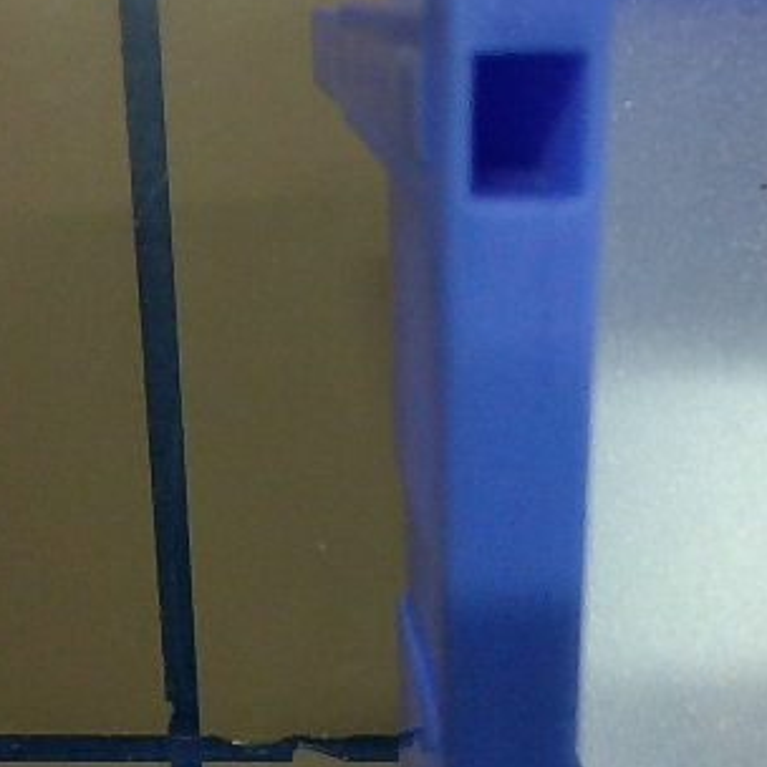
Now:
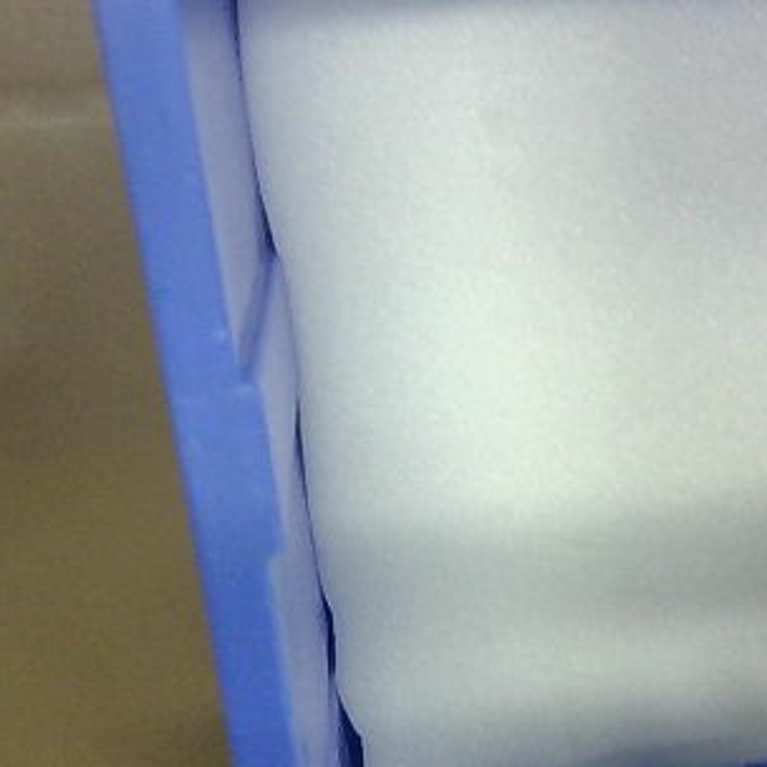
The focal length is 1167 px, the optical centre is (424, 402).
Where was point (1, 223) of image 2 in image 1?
out of view
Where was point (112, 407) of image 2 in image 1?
out of view
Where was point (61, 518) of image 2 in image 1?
out of view
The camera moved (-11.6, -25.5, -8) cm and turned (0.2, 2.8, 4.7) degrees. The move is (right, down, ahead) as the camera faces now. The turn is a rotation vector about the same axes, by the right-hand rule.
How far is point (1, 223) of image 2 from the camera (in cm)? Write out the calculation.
Same point in image 1: out of view, so can't triangulate
Depth ≈ 30.2 cm
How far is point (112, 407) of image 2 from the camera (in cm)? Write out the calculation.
Same point in image 1: out of view, so can't triangulate
Depth ≈ 31.9 cm
